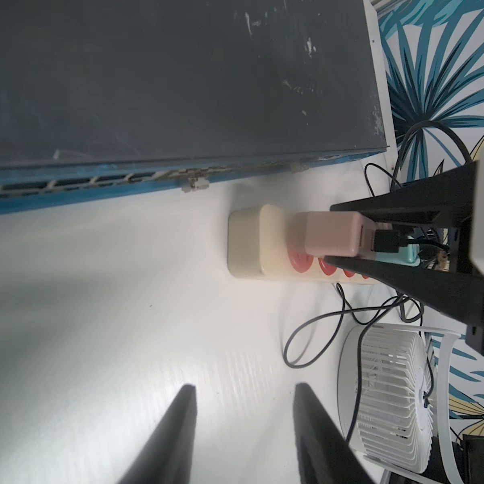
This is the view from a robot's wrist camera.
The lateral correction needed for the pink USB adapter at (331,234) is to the right.
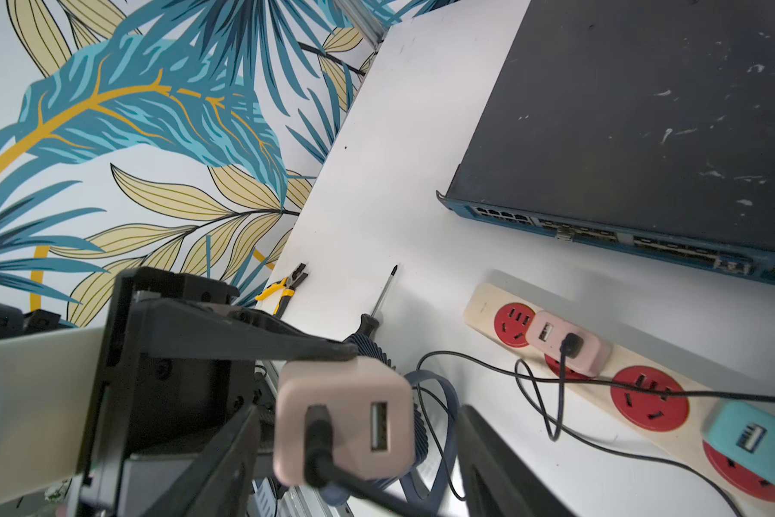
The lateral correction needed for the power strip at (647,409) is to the right.
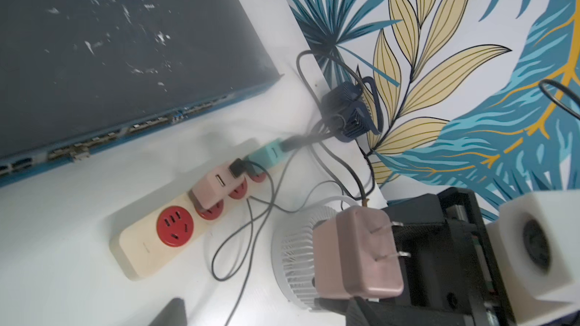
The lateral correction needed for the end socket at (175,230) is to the left.
